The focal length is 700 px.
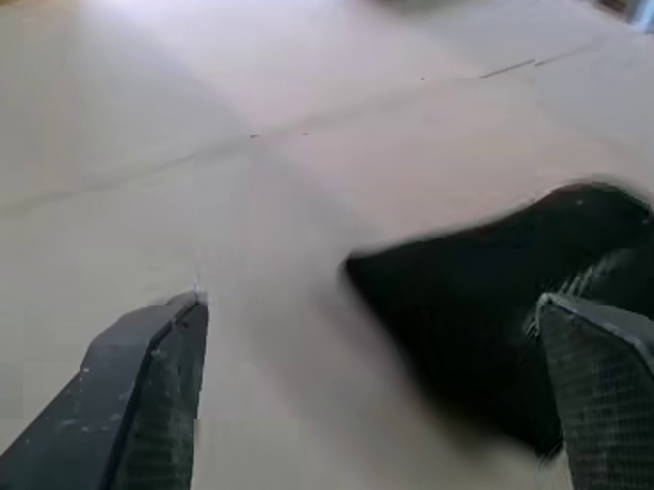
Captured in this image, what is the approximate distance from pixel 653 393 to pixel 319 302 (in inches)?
7.25

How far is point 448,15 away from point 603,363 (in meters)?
0.489

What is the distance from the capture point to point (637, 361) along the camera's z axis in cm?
7.5

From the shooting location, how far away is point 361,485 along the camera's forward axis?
0.194 meters

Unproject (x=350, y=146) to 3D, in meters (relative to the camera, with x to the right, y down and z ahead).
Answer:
(0.011, -0.048, 0.348)

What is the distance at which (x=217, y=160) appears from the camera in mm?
307

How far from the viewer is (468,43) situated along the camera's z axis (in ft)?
1.625

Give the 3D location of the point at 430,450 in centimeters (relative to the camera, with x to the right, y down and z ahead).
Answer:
(3.2, 6.3, 21.2)

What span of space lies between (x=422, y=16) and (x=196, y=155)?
10.78 inches

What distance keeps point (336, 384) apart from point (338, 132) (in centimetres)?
16.7

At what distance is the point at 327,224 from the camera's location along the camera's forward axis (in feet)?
0.959

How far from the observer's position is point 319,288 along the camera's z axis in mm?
257

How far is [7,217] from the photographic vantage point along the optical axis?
24.2 centimetres

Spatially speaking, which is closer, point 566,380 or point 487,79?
point 566,380

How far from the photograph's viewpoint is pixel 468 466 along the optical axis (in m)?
0.210

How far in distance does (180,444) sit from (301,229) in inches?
8.12

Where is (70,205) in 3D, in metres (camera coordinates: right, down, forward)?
(-0.095, -0.015, 0.256)

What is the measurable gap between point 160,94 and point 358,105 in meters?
0.107

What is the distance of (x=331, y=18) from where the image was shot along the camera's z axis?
46.9cm
